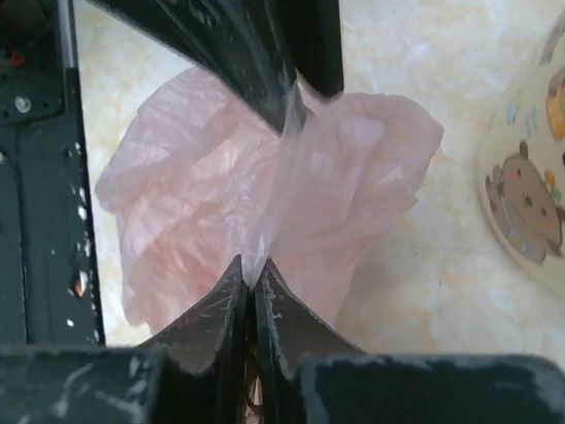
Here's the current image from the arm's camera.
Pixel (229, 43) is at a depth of 0.109 m.
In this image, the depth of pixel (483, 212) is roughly 0.360 m.
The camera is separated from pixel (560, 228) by 0.241 m.
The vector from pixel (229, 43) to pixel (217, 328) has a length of 0.068 m.
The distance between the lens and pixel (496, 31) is 0.386 m.
